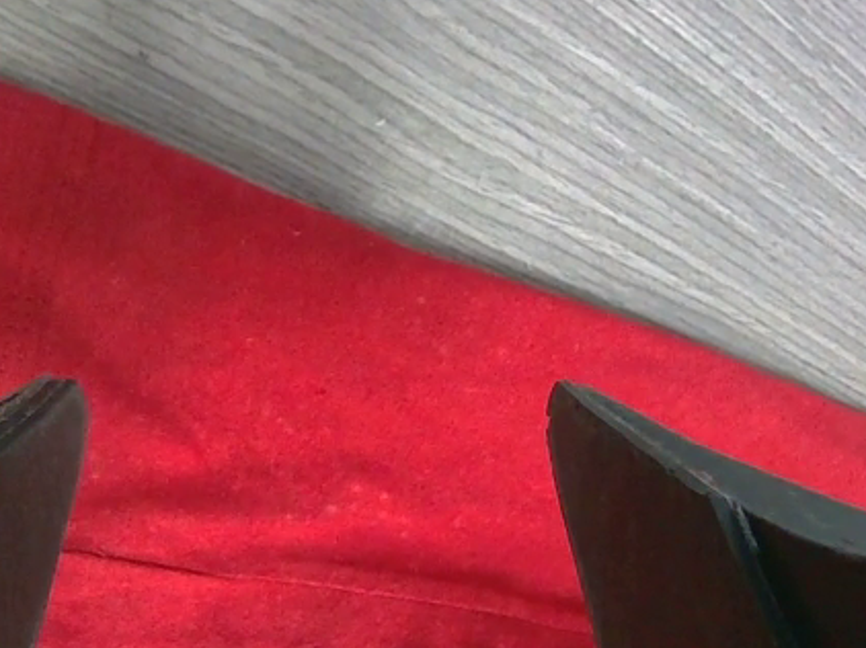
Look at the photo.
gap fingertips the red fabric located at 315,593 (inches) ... 3.6
